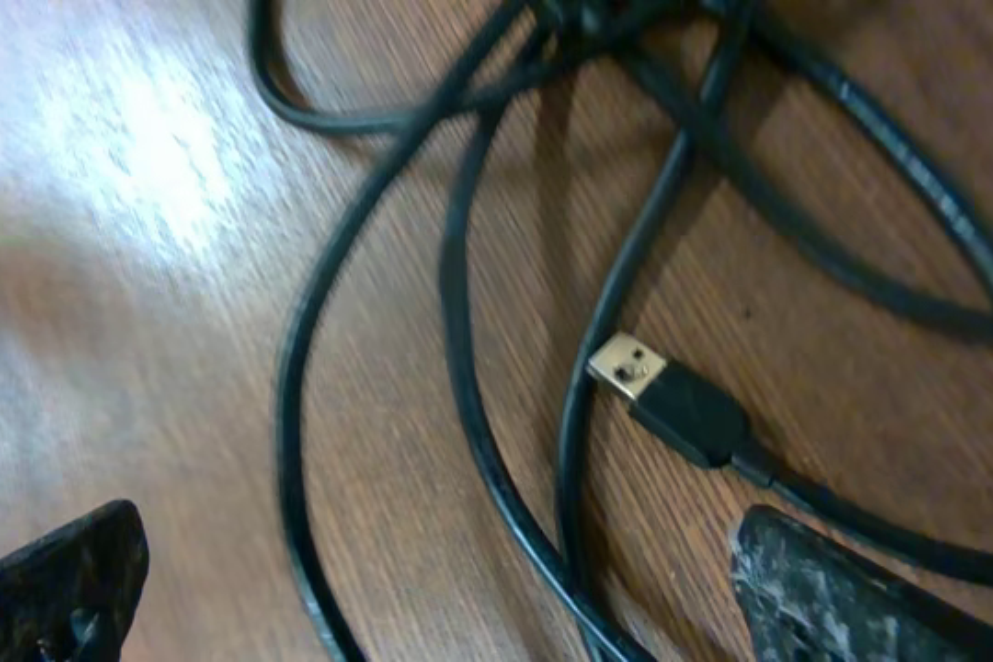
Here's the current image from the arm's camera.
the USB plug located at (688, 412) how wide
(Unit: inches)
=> 0.6 in
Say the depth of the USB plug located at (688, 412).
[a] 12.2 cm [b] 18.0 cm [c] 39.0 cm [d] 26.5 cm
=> [a] 12.2 cm
